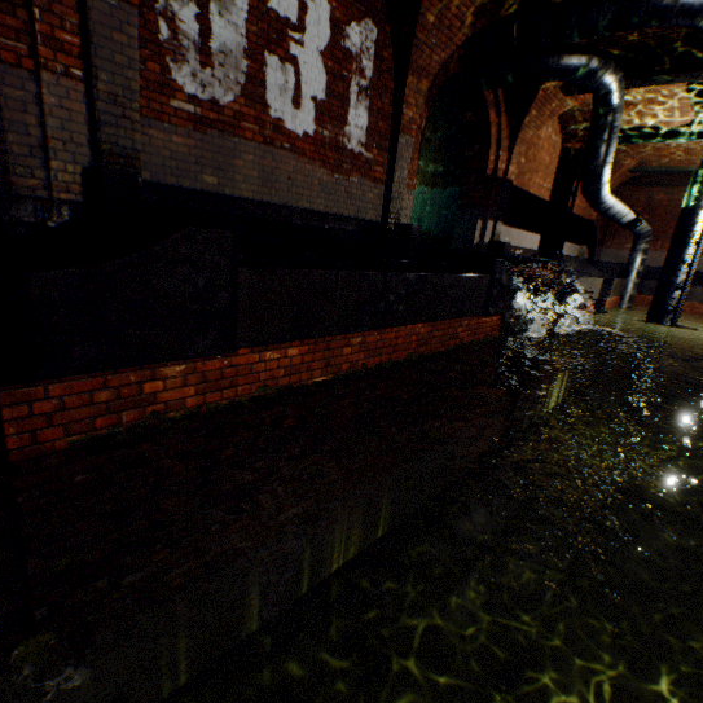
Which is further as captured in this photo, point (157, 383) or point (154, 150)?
point (154, 150)

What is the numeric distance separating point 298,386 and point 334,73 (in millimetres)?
5123

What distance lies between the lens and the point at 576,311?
41.9ft

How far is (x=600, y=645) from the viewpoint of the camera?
20.1 feet

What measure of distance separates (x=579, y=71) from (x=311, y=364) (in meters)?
8.13

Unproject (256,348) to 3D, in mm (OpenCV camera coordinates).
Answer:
(-874, -8, 3841)

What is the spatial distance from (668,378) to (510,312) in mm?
15700

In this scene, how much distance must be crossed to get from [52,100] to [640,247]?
65.1 ft

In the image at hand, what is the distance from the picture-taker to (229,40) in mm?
5271

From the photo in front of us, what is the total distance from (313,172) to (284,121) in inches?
33.6

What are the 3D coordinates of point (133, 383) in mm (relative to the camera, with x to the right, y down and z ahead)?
(-1606, 252, 3060)

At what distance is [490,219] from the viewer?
37.9 ft

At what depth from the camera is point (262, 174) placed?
19.8 feet

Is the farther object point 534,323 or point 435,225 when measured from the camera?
point 435,225

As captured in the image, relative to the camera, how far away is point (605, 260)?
22796 millimetres

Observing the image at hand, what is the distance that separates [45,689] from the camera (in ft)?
10.3

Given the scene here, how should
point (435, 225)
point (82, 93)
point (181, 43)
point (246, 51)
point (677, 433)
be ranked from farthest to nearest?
point (677, 433), point (435, 225), point (246, 51), point (181, 43), point (82, 93)

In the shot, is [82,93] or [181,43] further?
[181,43]

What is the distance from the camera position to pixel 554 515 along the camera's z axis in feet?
29.6

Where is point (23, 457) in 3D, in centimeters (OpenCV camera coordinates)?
(-210, 69, 264)

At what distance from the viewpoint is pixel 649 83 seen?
9.43 meters

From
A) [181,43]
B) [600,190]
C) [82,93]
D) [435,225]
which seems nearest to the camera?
[82,93]

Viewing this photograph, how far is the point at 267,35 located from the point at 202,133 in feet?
5.36
